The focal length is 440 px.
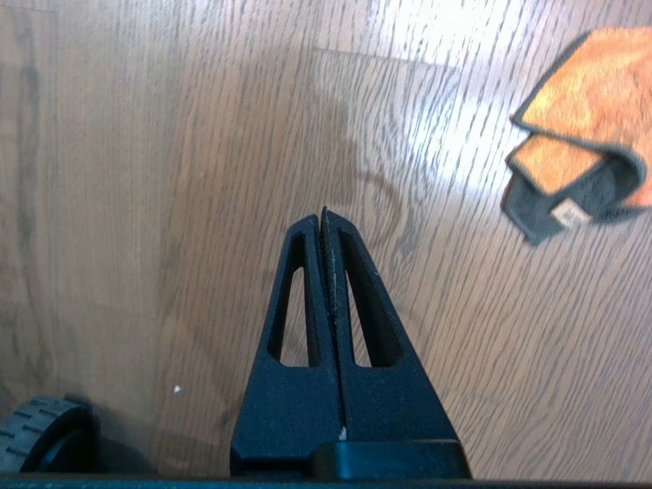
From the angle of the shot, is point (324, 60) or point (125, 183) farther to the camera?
point (125, 183)

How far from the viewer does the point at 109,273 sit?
0.46m

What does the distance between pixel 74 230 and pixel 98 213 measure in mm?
39

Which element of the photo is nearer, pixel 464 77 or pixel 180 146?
pixel 464 77

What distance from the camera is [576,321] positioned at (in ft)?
1.37

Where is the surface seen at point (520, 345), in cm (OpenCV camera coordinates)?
(18.3, 9.5, 43.0)

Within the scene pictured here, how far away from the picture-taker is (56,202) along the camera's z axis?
0.45m

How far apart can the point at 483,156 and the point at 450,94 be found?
60 millimetres

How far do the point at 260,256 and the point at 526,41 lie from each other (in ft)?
0.96

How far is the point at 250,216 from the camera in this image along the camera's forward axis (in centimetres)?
42.3

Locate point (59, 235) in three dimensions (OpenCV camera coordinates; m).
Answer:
(-0.296, -0.010, 0.456)

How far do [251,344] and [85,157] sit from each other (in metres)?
0.26

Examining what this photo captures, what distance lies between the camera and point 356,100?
38.5 centimetres

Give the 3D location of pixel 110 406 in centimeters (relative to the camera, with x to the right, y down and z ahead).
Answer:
(-26.4, 19.8, 50.8)

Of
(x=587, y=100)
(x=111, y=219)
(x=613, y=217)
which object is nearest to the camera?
(x=587, y=100)

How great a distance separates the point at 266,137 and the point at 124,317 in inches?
10.23

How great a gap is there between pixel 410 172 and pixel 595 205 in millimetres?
144

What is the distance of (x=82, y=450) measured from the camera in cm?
48.7

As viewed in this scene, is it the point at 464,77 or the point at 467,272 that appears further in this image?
the point at 467,272

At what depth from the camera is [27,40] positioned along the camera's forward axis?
0.40m

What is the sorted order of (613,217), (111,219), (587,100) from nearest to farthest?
(587,100), (613,217), (111,219)

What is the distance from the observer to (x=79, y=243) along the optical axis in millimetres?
455

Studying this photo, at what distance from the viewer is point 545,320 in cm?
42.1
